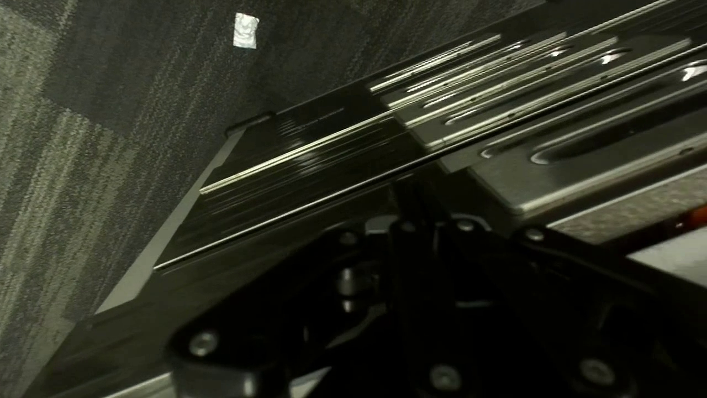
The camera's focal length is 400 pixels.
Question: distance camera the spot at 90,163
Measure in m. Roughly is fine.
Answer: The estimated depth of the spot at 90,163 from the camera is 0.92 metres.

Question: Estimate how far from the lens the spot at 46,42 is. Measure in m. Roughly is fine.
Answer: The estimated depth of the spot at 46,42 from the camera is 0.81 metres.

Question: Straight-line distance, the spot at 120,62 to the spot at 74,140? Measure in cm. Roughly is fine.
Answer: The actual distance between the spot at 120,62 and the spot at 74,140 is close to 21 centimetres.

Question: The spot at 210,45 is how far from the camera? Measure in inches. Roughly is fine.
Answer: From where the picture was taken, the spot at 210,45 is about 33 inches away.

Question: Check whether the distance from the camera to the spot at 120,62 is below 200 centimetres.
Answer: yes

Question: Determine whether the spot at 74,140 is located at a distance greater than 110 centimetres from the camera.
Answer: no

